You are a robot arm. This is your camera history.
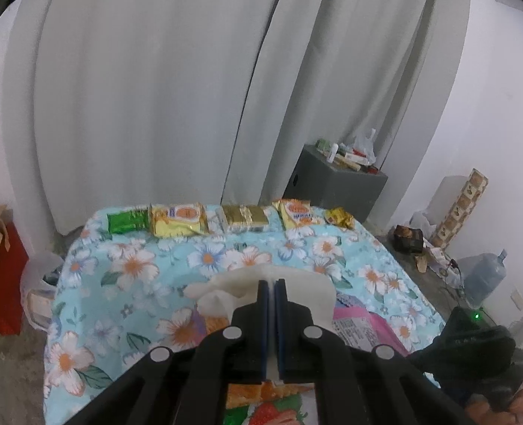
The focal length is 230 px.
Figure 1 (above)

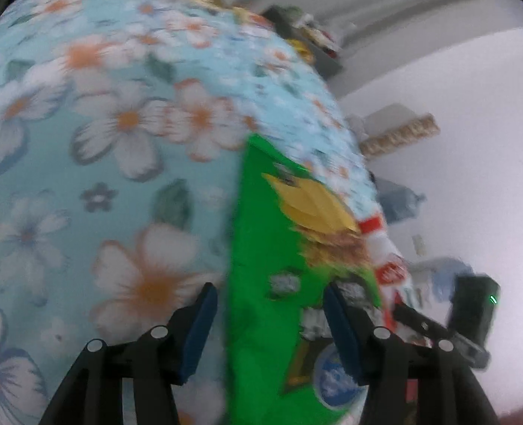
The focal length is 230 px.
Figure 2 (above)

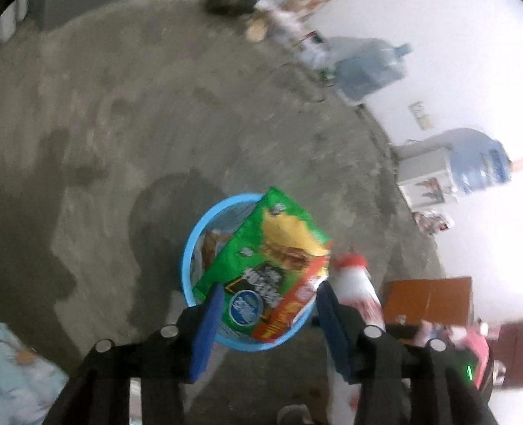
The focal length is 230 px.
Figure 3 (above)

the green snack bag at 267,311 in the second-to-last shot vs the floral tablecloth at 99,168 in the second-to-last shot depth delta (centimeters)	3.8
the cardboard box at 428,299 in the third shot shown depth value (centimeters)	75.0
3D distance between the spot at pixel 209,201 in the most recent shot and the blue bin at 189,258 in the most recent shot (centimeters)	28.1
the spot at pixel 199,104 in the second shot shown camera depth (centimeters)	15.8
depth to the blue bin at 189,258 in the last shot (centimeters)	28.6
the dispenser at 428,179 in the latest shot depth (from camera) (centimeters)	104.4
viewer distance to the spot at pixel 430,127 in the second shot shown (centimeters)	127.7
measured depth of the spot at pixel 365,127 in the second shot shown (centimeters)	178.7
